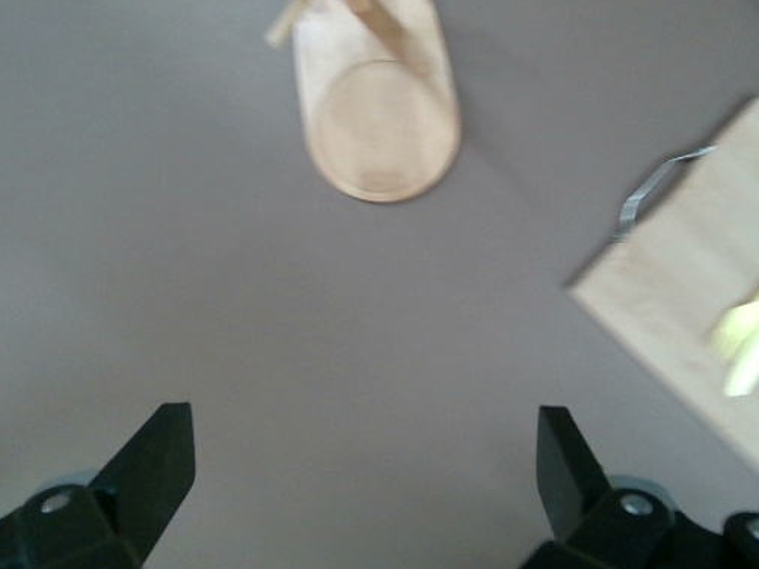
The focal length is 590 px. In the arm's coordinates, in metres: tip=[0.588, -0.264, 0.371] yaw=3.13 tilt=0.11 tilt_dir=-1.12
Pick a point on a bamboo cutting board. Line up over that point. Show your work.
Bamboo cutting board: pixel (703, 249)
Going straight down, the gripper lands at: (412, 290)
Error right in the image: about 0.255 m
Error up in the image: about 0.034 m
Image right, in the arm's axes = (cos(yaw), sin(yaw)) = (cos(3.13), sin(3.13)) = (-1.000, 0.012)
Image up, in the arm's axes = (-sin(yaw), cos(yaw)) = (-0.012, -1.000)
Move = error right * image right + error up * image up = 0.255 * (-1.000, 0.012) + 0.034 * (-0.012, -1.000) = (-0.255, -0.031) m
Goal = tip + move = (0.588, -0.264) + (-0.255, -0.031) = (0.333, -0.295) m
Length of the move = sqrt((-0.255)^2 + (-0.031)^2) = 0.257 m
Lined up before moving (within 0.02 m)? 0.257 >= 0.02, so no
